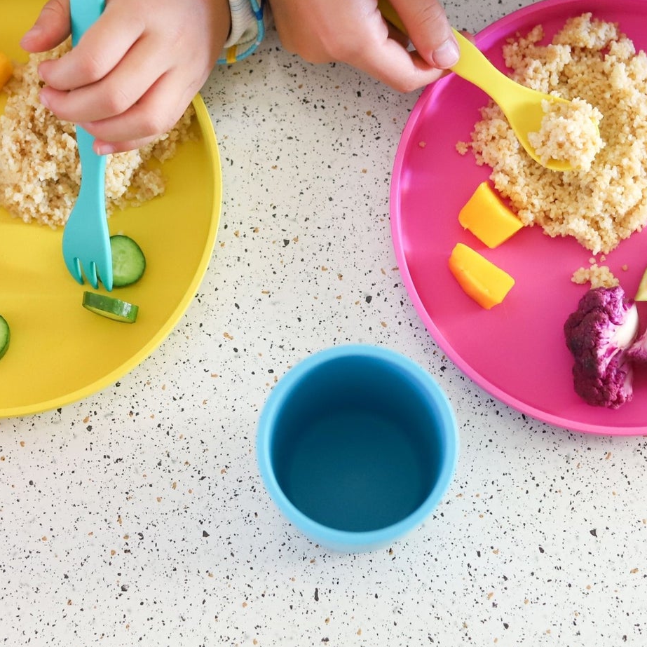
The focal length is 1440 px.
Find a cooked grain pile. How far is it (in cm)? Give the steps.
Pixel: (624, 132)
Edges: (561, 30), (626, 237)
Apparent size = sqrt((626 - 561)^2 + (237 - 30)^2) = 217 px
Physical size: about 9.3 cm
Distance from the camera = focal length * physical size / apparent size = 1440 * 9.3 / 217 = 61.7 cm
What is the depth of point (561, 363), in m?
0.60
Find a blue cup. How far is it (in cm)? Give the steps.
Pixel: (356, 446)
Edges: (344, 551), (369, 346)
Apparent size = sqrt((369 - 344)^2 + (551 - 346)^2) = 207 px
Physical size: about 8.2 cm
Distance from the camera = focal length * physical size / apparent size = 1440 * 8.2 / 207 = 57.0 cm
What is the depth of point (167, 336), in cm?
61.1
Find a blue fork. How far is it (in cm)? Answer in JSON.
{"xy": [89, 200], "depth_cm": 59.7}
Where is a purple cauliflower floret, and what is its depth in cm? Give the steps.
Pixel: (602, 346)
Edges: (601, 407), (602, 289)
Apparent size = sqrt((602 - 601)^2 + (407 - 289)^2) = 118 px
Physical size: about 4.8 cm
Distance from the camera = focal length * physical size / apparent size = 1440 * 4.8 / 118 = 58.6 cm
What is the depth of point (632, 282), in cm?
60.9
